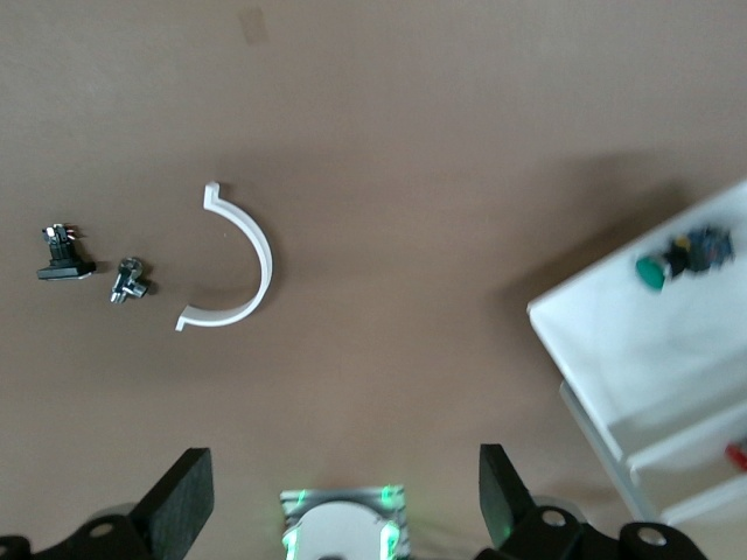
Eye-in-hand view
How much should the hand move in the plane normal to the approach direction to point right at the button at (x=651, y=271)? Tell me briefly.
Go 11.4 in right and 2.0 in up.

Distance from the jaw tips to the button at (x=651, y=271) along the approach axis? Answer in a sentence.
Along the tool axis, the button at (x=651, y=271) sits beyond the tool tip by 11.8 in.

